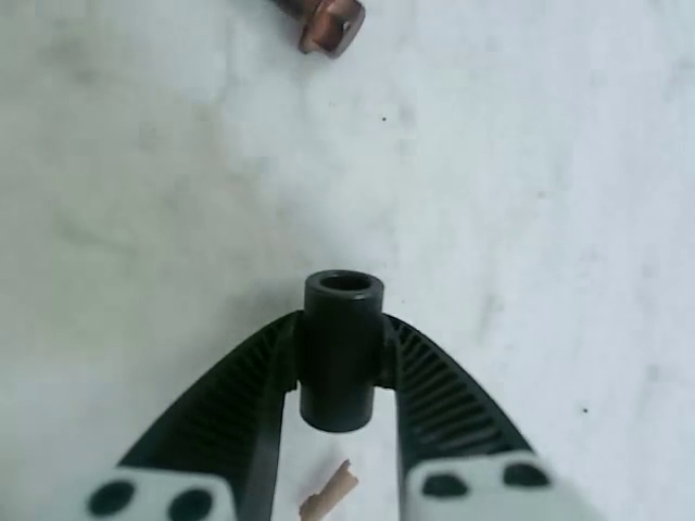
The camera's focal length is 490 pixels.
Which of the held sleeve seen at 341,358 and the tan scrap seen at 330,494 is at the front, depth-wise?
The held sleeve
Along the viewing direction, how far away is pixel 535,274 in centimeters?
15.1 cm
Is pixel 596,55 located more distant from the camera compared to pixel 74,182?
Yes
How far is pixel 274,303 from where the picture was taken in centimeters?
13.9 cm
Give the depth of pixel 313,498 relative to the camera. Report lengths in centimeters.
14.0 cm
